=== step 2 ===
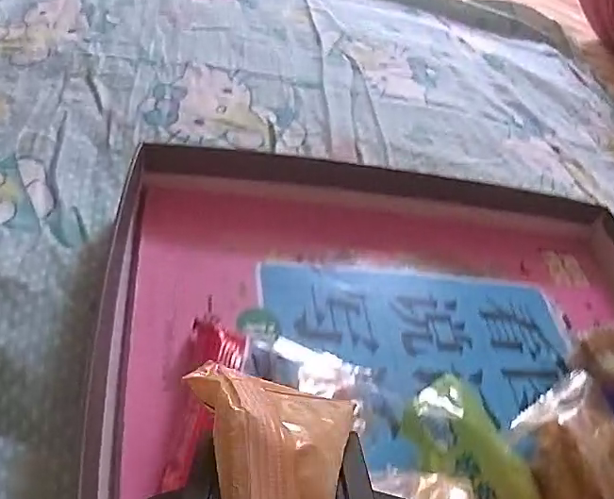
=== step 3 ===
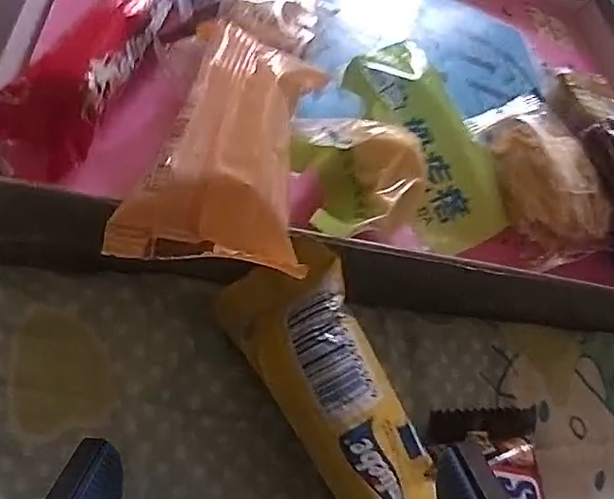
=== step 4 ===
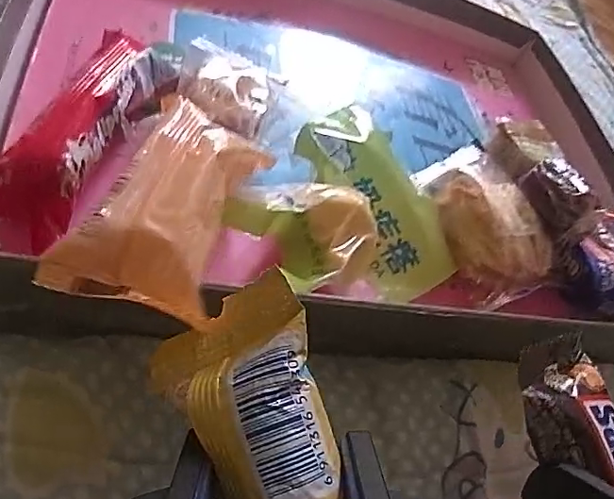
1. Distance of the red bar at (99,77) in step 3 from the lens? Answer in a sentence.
It's roughly 13.6 cm from the lens.
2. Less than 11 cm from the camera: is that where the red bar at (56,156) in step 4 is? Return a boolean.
false
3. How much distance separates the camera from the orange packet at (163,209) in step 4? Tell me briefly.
12.8 cm or so.
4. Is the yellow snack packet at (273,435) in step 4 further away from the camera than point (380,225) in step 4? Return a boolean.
false
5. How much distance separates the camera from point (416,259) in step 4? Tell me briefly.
Depth: 20.9 cm.
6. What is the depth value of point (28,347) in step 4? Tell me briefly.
Maybe 14.1 cm.
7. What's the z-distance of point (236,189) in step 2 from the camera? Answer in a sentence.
Its depth is about 31.1 cm.
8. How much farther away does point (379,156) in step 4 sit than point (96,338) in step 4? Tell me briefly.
About 6.4 cm.
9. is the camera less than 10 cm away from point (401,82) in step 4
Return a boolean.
false
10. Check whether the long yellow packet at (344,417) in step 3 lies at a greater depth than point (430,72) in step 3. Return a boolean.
false
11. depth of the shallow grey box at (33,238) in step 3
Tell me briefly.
13.0 cm.
